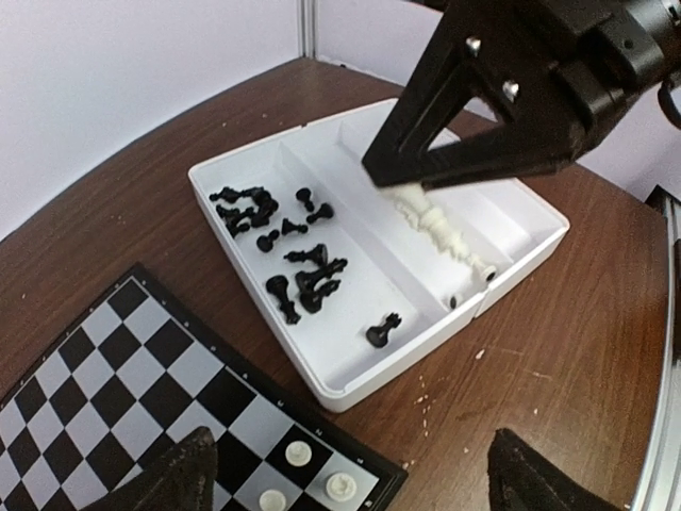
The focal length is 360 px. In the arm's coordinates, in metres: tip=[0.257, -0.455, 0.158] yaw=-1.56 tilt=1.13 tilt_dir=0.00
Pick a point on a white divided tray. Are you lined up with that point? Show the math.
White divided tray: at (404, 357)
Spot straight below the gripper: (347, 488)
Error right in the picture ≈ 0.035 m
Error up in the picture ≈ 0.081 m
Picture right, in the arm's axes = (cos(yaw), sin(yaw)) = (cos(-1.56), sin(-1.56)) = (0.011, -1.000)
Picture up, in the arm's axes = (-sin(yaw), cos(yaw)) = (1.000, 0.011)
Move = error right * picture right + error up * picture up = 0.035 * (0.011, -1.000) + 0.081 * (1.000, 0.011) = (0.081, -0.034) m
Goal = tip + move = (0.257, -0.455) + (0.081, -0.034) = (0.338, -0.489) m
Distance to move = sqrt(0.081^2 + (-0.034)^2) = 0.088 m
Lined up (within 0.02 m)? 0.088 >= 0.02, so no
